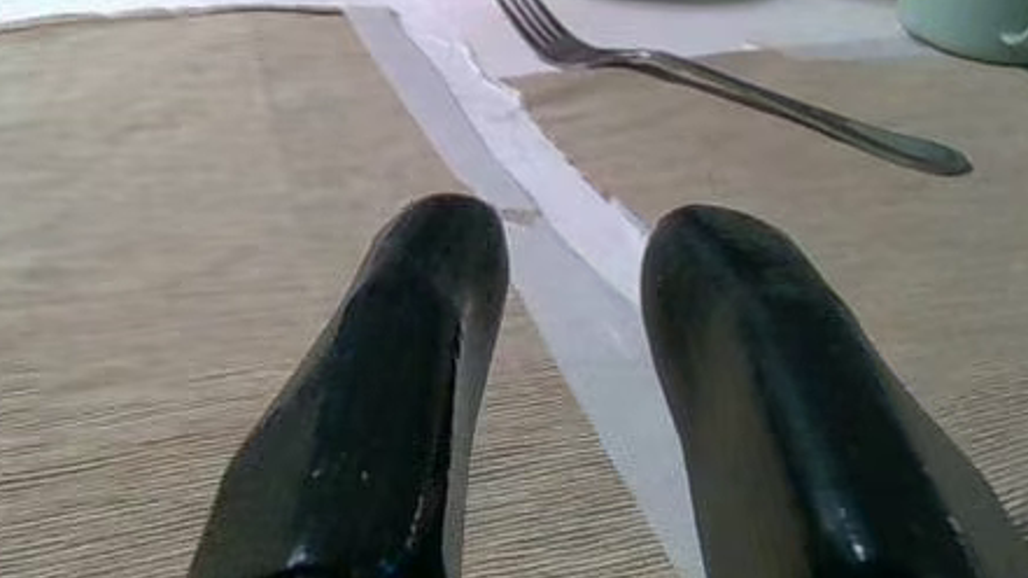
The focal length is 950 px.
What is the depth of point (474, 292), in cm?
8.6
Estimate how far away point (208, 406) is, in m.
0.20
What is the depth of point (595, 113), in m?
0.34
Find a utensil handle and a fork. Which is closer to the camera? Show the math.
Utensil handle: pixel (910, 150), depth ≈ 31.4 cm
Fork: pixel (558, 45), depth ≈ 39.5 cm
Compare the depths: 31.4 < 39.5
Closer: utensil handle
